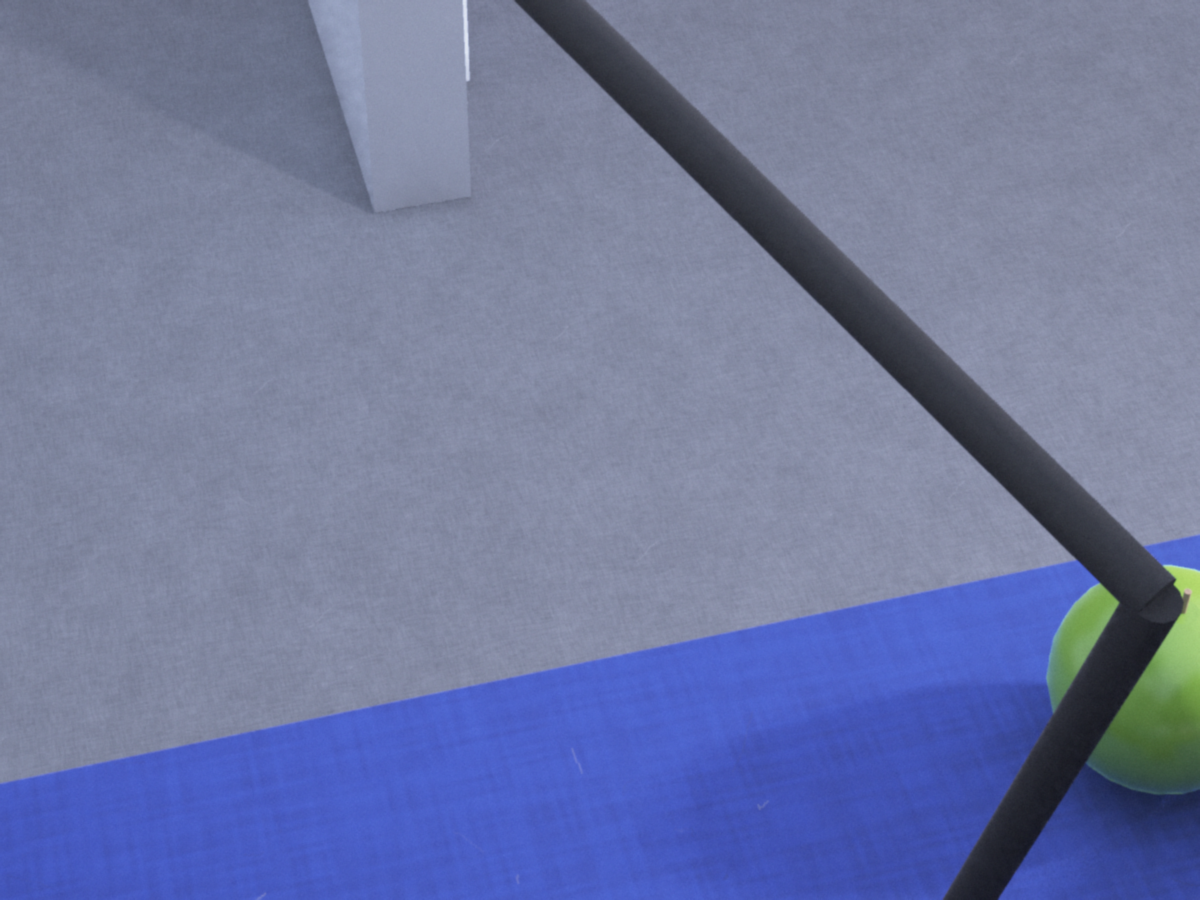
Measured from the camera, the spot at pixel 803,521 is 2.2 m away.
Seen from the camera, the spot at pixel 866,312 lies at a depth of 0.5 m.
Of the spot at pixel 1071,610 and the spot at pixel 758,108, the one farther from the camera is the spot at pixel 758,108.
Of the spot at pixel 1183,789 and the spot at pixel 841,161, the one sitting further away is the spot at pixel 841,161.
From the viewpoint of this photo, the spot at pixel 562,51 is 2.6 m away.
